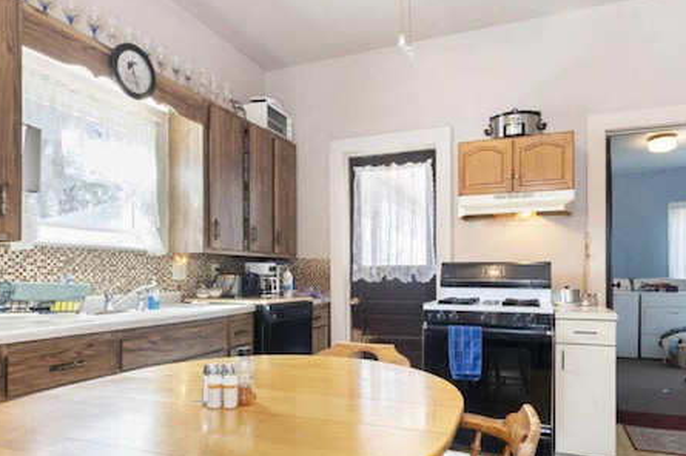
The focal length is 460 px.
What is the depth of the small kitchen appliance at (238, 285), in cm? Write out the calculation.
Endpoints: (214, 285), (261, 284)
Actual size ~ 36.1 cm
Size in pixels = sqrt((261 - 214)**2 + (285 - 284)**2) = 47 px
Distance from the camera = focal length * actual size / size in pixels = 460 * 36.1 / 47 = 353.3 cm
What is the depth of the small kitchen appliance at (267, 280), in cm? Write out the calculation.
Endpoints: (245, 270), (289, 271)
Actual size ~ 35.8 cm
Size in pixels = sqrt((289 - 245)**2 + (271 - 270)**2) = 44 px
Distance from the camera = focal length * actual size / size in pixels = 460 * 35.8 / 44 = 374.3 cm
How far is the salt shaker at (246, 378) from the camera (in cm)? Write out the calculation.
Endpoints: (243, 356), (248, 405)
Actual size ~ 13.1 cm
Size in pixels = sqrt((248 - 243)**2 + (405 - 356)**2) = 49 px
Distance from the camera = focal length * actual size / size in pixels = 460 * 13.1 / 49 = 123.0 cm
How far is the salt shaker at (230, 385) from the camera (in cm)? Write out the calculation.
Endpoints: (229, 363), (229, 408)
Actual size ~ 11.7 cm
Size in pixels = 408 - 363 = 45 px
Distance from the camera = focal length * actual size / size in pixels = 460 * 11.7 / 45 = 119.6 cm
